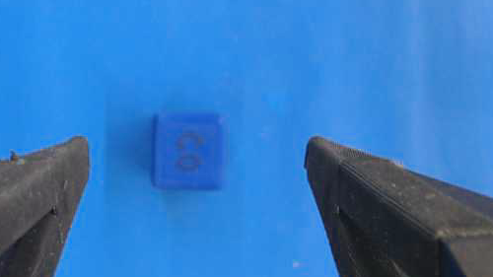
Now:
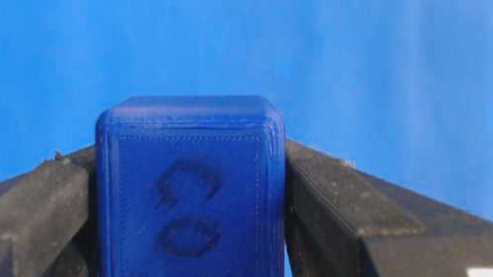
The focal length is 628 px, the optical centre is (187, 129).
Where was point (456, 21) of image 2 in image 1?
[459, 49]
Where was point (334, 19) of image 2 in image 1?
[331, 47]
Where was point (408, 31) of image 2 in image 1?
[409, 60]
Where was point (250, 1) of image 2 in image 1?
[243, 29]
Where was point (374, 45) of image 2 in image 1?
[373, 75]
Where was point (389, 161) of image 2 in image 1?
hidden
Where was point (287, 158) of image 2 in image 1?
on the gripper
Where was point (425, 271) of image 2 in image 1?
on the gripper
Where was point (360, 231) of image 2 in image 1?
on the gripper
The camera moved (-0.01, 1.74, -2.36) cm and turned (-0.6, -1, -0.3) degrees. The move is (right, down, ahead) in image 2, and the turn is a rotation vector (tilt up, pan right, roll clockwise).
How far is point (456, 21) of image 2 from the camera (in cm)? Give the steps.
Match in image 1: (459, 49)
Lens distortion: small
Corrected for the turn = (459, 49) rotated by (0.6, 1, 0.3) degrees = (473, 43)
Shift in y = 43 − 21 = 22 px
Pixels from centre = 43 − 129 = -86 px
Depth = (focal length × move down − pixels from centre × move ahead) ÷ shift = (628 × 1.74 − (-86) × (-2.36)) ÷ 22 = (1092.72 − 202.96) ÷ 22 = 889.76 ÷ 22 = 40.4 cm
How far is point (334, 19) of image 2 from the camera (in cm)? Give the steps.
Match in image 1: (331, 47)
Lens distortion: small
Corrected for the turn = (331, 47) rotated by (0.6, 1, 0.3) degrees = (343, 41)
Shift in y = 41 − 19 = 22 px
Pixels from centre = 41 − 129 = -88 px
Depth = (focal length × move down − pixels from centre × move ahead) ÷ shift = (628 × 1.74 − (-88) × (-2.36)) ÷ 22 = (1092.72 − 207.68) ÷ 22 = 885.04 ÷ 22 = 40.2 cm
